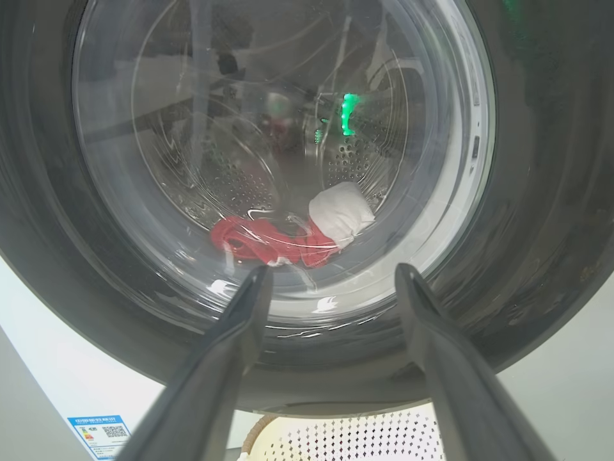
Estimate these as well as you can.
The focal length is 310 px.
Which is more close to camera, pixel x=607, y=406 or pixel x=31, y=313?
pixel x=31, y=313

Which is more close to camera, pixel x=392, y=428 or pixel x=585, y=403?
pixel x=392, y=428

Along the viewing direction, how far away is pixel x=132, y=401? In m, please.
0.39

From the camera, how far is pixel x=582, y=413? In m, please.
0.49

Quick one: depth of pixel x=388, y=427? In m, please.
0.43

